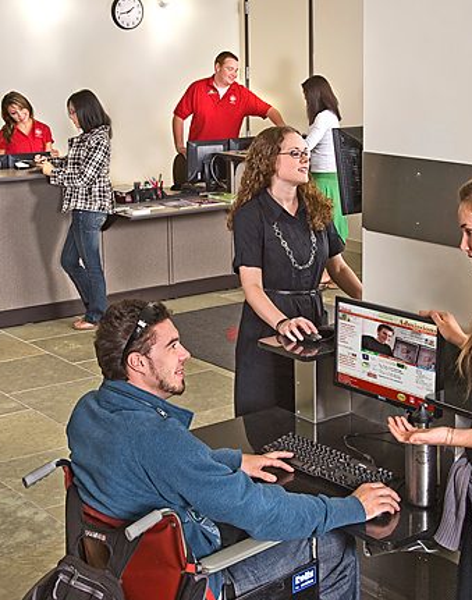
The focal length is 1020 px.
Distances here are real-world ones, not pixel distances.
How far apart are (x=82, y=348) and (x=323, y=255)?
334cm

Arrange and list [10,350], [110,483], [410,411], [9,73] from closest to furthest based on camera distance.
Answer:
1. [110,483]
2. [410,411]
3. [10,350]
4. [9,73]

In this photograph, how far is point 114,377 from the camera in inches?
102

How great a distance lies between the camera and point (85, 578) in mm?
2324

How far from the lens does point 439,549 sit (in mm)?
2828

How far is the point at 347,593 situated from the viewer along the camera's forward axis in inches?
110

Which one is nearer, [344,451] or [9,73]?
[344,451]

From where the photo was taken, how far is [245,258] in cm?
361

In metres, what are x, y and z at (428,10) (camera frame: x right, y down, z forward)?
(0.58, -0.88, 3.10)

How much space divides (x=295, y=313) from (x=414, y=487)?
1.09 metres

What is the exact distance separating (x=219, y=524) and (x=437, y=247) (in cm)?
114

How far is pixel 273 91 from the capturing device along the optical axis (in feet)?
34.9

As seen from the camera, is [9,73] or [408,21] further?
[9,73]

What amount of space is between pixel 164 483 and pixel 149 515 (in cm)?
17

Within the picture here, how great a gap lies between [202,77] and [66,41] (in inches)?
64.3

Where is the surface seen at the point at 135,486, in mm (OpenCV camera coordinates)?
(-238, 443, 2430)

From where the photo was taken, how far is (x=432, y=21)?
309 centimetres

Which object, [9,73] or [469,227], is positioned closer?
[469,227]

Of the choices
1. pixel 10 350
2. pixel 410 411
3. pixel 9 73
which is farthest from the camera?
pixel 9 73

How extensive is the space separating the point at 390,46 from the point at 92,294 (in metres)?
4.25

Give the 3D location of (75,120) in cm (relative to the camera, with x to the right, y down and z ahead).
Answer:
(-106, -119, 674)

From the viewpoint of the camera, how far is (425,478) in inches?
105

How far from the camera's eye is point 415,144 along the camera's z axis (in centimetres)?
323
